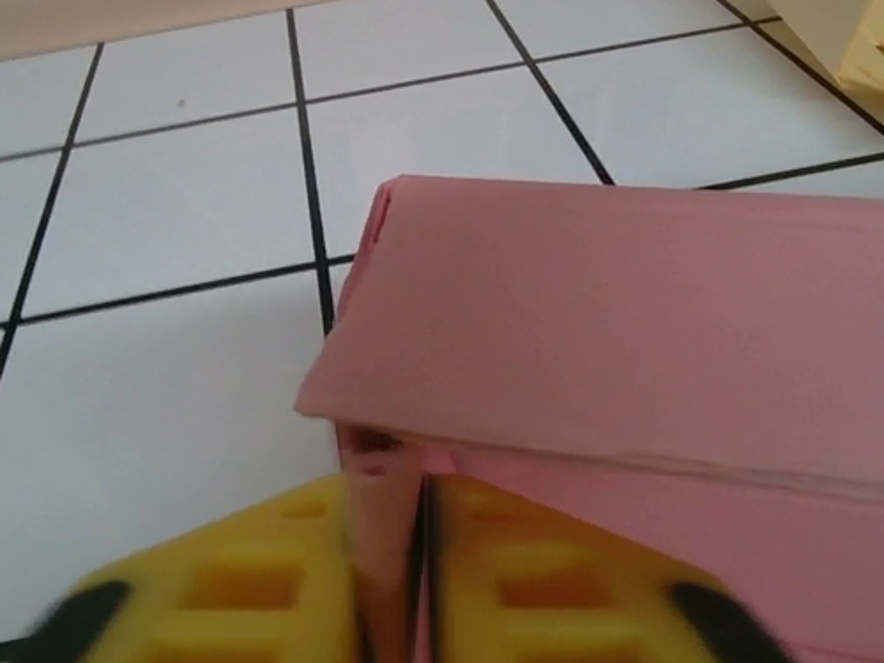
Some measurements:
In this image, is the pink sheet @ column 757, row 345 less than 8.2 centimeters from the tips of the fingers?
Yes
